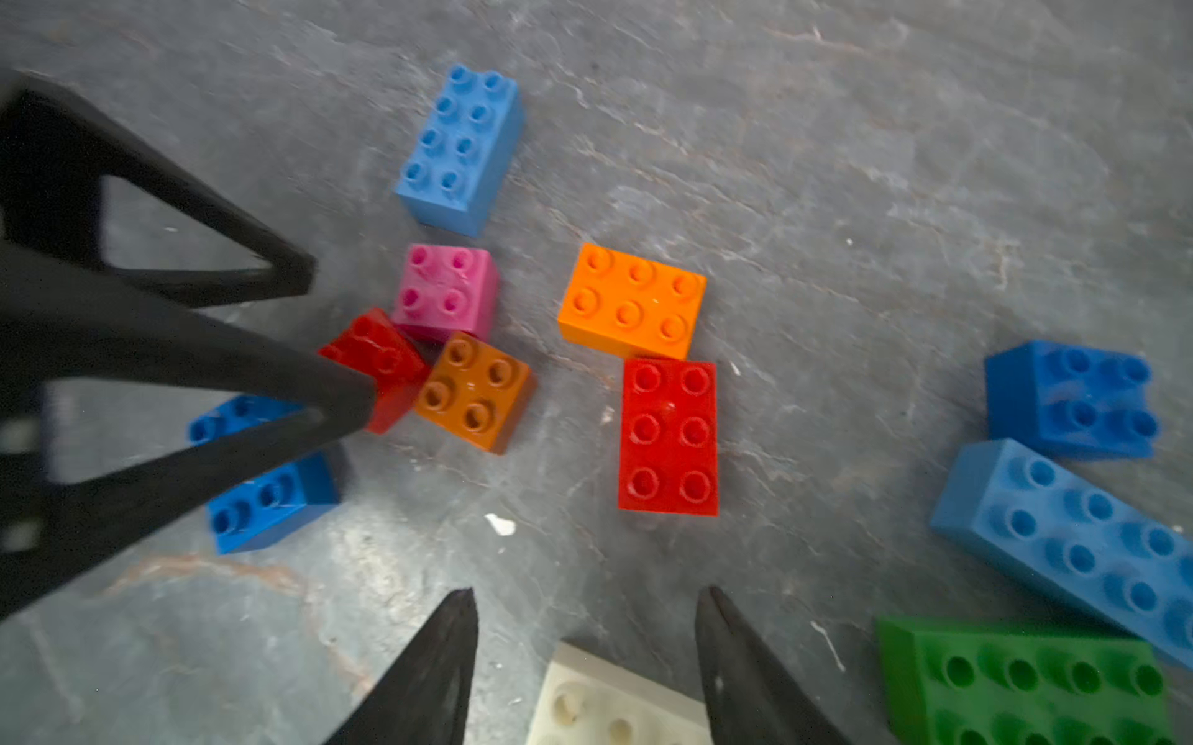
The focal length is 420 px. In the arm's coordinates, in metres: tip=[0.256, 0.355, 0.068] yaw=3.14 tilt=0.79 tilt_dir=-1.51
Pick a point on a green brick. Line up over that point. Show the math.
Green brick: pixel (1026, 685)
Spot straight below the gripper: (597, 579)
Gap right in the image ≈ 0.118 m
Gap up in the image ≈ -0.021 m
Image right, in the arm's axes = (cos(yaw), sin(yaw)) = (cos(3.14), sin(3.14)) = (-1.000, 0.002)
Image up, in the arm's axes = (-sin(yaw), cos(yaw)) = (-0.002, -1.000)
Move = gap right × image right + gap up × image up = 0.118 × (-1.000, 0.002) + (-0.021) × (-0.002, -1.000) = (-0.118, 0.021) m
New position = tip + move = (0.256, 0.355) + (-0.118, 0.021) = (0.138, 0.376) m
Length of the move = √((-0.118)² + 0.021²) = 0.120 m
Already lined up (within 0.02 m)? 0.120 ≥ 0.02, so no
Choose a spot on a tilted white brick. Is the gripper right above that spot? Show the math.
Tilted white brick: pixel (613, 696)
Spot straight below the gripper: (597, 579)
Gap right in the image ≈ 0.005 m
Gap up in the image ≈ -0.027 m
Image right, in the arm's axes = (cos(yaw), sin(yaw)) = (cos(3.14), sin(3.14)) = (-1.000, 0.002)
Image up, in the arm's axes = (-sin(yaw), cos(yaw)) = (-0.002, -1.000)
Move = gap right × image right + gap up × image up = 0.005 × (-1.000, 0.002) + (-0.027) × (-0.002, -1.000) = (-0.005, 0.027) m
New position = tip + move = (0.256, 0.355) + (-0.005, 0.027) = (0.251, 0.382) m
Length of the move = √((-0.005)² + 0.027²) = 0.027 m
Lined up (within 0.02 m)? 0.027 ≥ 0.02, so no
